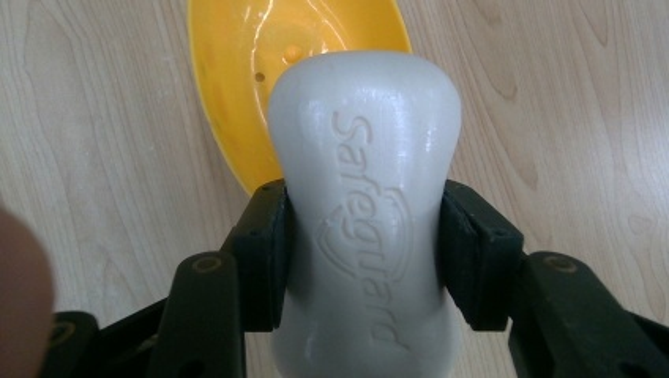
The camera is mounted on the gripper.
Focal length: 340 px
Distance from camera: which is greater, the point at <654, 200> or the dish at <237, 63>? The point at <654, 200>
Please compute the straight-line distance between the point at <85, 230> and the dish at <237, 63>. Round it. ~11 cm
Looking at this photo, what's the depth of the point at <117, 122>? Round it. ~16 cm
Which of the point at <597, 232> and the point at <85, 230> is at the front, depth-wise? The point at <85, 230>
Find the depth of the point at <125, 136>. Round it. ~16 cm
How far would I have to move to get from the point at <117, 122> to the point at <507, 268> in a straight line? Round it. ~17 cm
